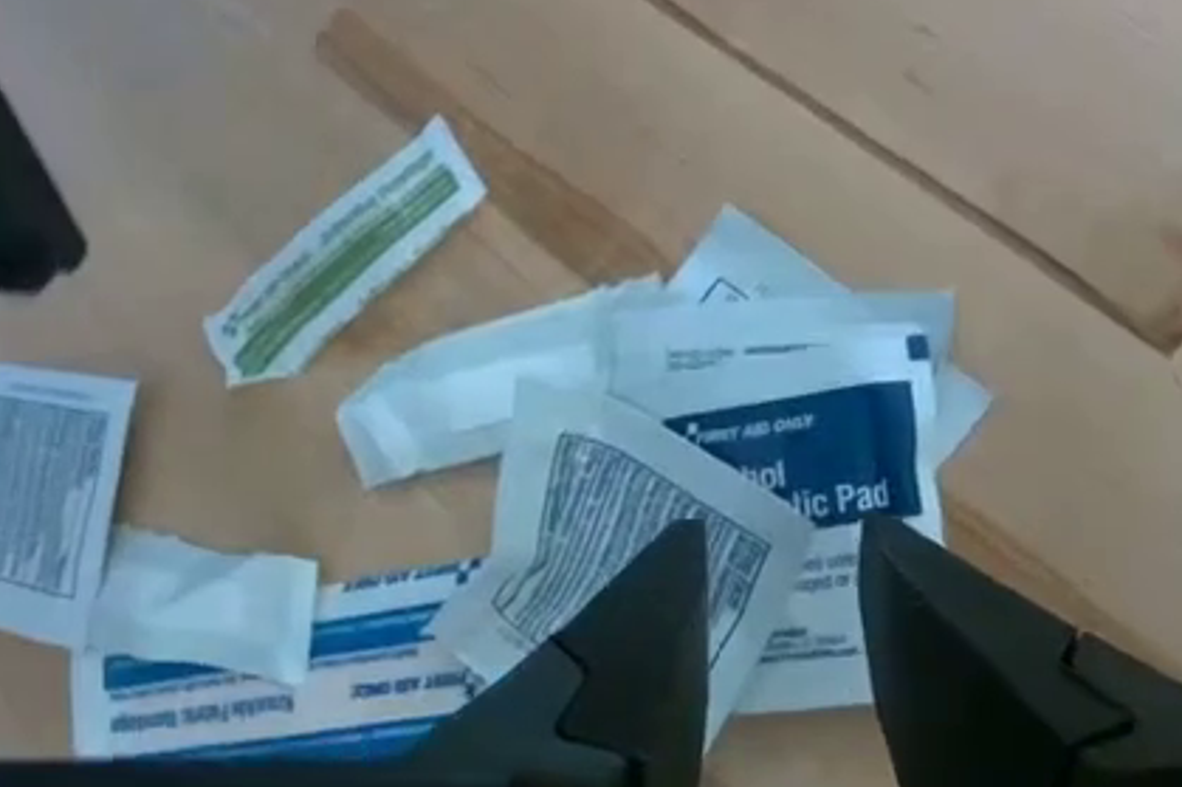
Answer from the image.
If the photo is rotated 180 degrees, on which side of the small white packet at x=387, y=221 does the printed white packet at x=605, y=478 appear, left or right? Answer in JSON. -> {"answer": "left"}
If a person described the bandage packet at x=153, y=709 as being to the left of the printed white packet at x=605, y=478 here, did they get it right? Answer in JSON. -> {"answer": "yes"}
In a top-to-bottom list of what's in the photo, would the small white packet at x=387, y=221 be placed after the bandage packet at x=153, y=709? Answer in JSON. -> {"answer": "no"}
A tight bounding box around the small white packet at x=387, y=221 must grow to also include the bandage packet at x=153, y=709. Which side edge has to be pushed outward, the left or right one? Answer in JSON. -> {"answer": "left"}
